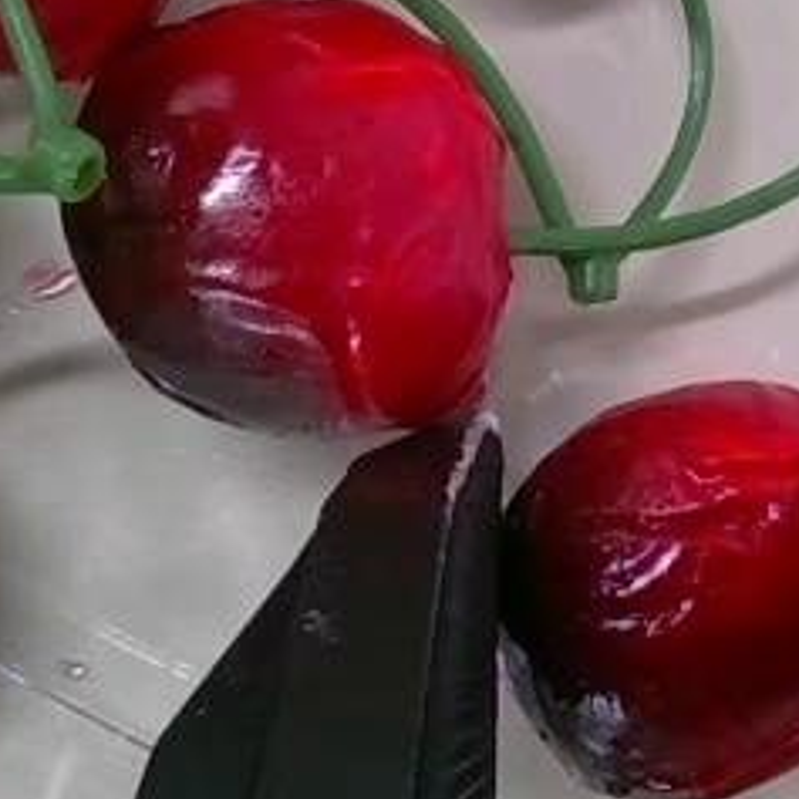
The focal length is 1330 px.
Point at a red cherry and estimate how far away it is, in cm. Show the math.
Position in the image: (288, 247)
Edges: (65, 214), (500, 214)
Apparent size = 500 - 65 = 435 px
Real size ~ 2.8 cm
Depth = focal length * real size / apparent size = 1330 * 2.8 / 435 = 8.6 cm
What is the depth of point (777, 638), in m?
0.089
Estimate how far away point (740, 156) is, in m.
0.111
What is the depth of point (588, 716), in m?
0.093
